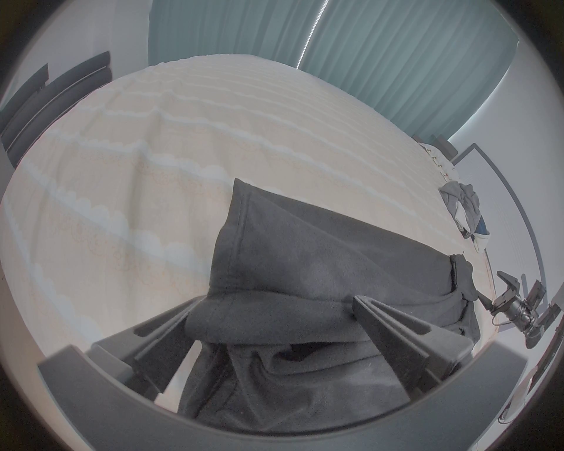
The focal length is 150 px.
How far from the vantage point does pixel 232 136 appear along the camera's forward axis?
0.157 metres

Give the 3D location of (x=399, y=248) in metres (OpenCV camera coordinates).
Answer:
(0.154, 0.029, 0.165)

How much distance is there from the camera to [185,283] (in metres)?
0.081

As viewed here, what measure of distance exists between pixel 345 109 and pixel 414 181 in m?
0.326

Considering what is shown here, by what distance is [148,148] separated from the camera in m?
0.112

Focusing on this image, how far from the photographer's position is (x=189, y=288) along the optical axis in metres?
0.081

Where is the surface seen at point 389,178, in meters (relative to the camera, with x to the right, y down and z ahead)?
(0.214, -0.092, 0.252)

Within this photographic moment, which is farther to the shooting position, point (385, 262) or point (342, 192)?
point (342, 192)

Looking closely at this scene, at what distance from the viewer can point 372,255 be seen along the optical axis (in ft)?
0.465

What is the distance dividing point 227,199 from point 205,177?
30 millimetres

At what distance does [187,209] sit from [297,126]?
21.4 centimetres

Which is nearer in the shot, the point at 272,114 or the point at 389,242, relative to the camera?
the point at 389,242

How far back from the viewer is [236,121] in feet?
0.568

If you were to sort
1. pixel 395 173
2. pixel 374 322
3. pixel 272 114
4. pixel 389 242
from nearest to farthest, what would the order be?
pixel 374 322, pixel 389 242, pixel 272 114, pixel 395 173

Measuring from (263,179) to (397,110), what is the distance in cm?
173.0

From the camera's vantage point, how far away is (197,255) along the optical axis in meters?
0.091

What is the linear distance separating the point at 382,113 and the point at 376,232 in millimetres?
1620

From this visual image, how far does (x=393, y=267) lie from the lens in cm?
14.5

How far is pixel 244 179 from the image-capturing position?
134 mm

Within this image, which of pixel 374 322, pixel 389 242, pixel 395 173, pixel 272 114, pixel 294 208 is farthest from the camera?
pixel 395 173

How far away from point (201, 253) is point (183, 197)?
0.156 ft

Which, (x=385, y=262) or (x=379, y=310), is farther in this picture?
(x=385, y=262)

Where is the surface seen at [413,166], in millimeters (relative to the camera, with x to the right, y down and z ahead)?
(459, -205, 402)
